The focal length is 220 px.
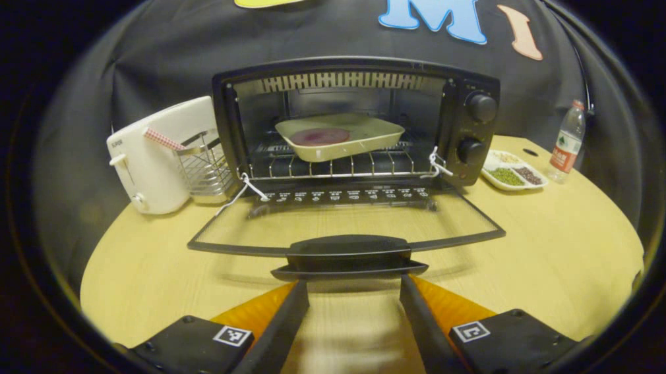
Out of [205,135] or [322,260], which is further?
[205,135]

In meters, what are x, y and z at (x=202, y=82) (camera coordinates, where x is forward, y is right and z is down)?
(0.451, -0.385, -0.339)

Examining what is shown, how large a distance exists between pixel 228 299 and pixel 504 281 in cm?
30.3

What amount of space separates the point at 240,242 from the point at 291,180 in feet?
0.388

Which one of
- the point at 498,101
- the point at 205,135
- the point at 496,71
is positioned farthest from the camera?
the point at 496,71

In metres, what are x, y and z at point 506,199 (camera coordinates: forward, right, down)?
(0.271, 0.294, 0.025)

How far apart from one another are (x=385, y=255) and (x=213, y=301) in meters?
0.191

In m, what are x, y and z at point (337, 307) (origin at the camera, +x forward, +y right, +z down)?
(0.163, 0.002, 0.125)

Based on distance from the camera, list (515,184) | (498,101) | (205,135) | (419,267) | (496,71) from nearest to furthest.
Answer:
(419,267) → (498,101) → (515,184) → (205,135) → (496,71)

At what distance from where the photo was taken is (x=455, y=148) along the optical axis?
9.52 inches

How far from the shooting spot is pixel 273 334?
73 millimetres

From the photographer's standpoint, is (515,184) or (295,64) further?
(515,184)

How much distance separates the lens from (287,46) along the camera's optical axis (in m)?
0.425

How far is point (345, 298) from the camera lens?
0.172 m

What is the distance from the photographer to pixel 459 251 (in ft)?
0.677

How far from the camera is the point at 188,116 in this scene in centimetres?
30.0

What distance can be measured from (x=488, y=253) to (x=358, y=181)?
20.6cm

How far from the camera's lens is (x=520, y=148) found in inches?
18.05

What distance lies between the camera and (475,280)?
167 millimetres

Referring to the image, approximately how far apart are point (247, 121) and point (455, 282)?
0.345m

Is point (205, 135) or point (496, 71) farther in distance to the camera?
point (496, 71)

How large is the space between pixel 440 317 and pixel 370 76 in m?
0.253

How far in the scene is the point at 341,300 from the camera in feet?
0.559
